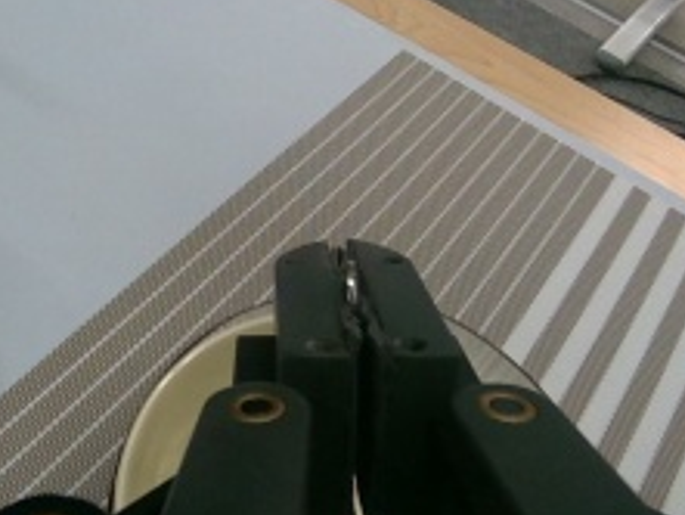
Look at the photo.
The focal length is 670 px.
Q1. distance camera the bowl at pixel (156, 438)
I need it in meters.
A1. About 0.206 metres

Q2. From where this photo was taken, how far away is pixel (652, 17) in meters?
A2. About 1.633 metres

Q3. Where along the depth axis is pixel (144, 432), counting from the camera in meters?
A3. About 0.200 metres

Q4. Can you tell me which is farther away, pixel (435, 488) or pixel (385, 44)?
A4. Pixel (385, 44)

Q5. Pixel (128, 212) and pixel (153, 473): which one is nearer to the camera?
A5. Pixel (153, 473)

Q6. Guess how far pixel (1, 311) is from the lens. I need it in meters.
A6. About 0.284 metres

